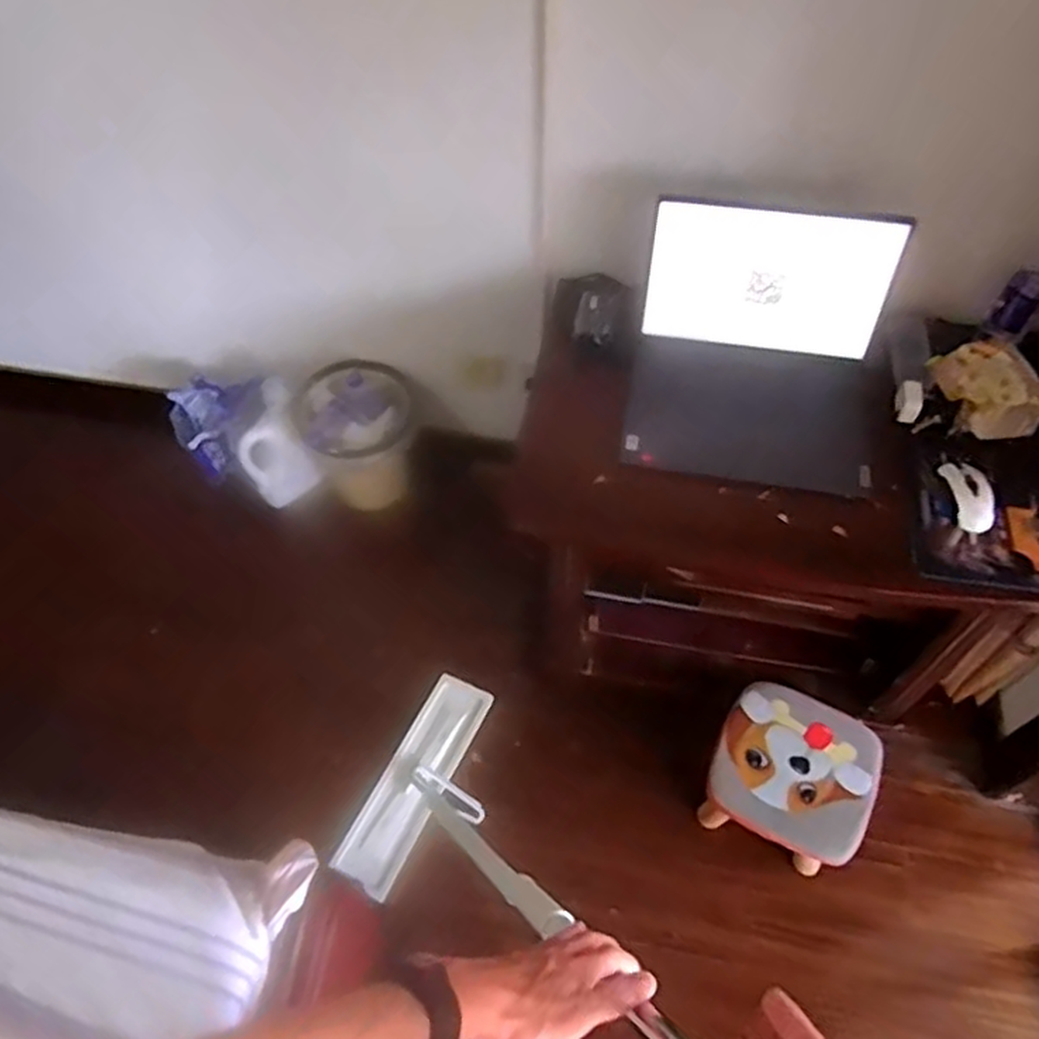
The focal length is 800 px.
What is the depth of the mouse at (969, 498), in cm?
110.1
